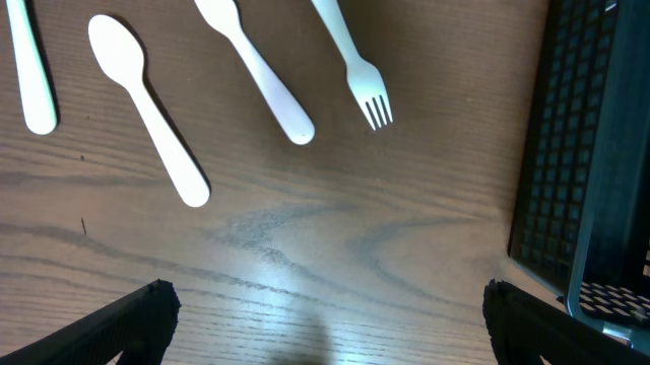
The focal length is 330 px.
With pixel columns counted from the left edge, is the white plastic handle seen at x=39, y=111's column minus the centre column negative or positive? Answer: Negative.
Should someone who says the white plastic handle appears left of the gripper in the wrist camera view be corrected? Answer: No.
